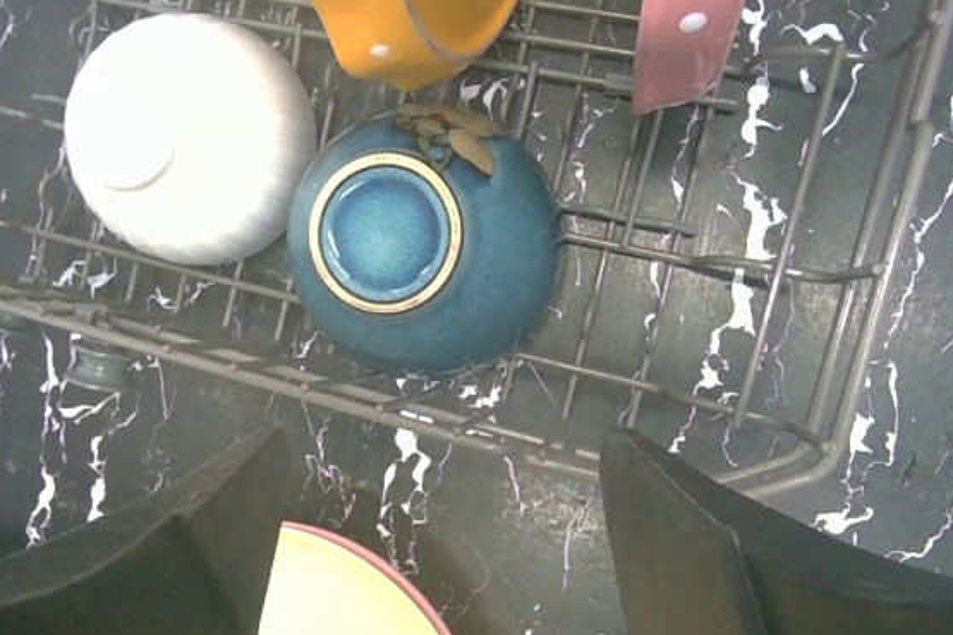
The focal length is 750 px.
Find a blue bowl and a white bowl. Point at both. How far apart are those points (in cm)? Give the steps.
Blue bowl: at (418, 246), depth ≈ 27.6 cm
White bowl: at (188, 134), depth ≈ 30.3 cm
Gap across the image ≈ 10.7 cm
Depth gap = 30.3 - 27.6 = 2.7 cm
Straight-line distance = √(gap across the image² + depth gap²) = √(10.7² + 2.7²) = 11.0 cm
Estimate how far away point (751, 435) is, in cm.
32.6
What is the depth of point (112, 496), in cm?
40.5
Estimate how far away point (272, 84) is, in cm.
32.4
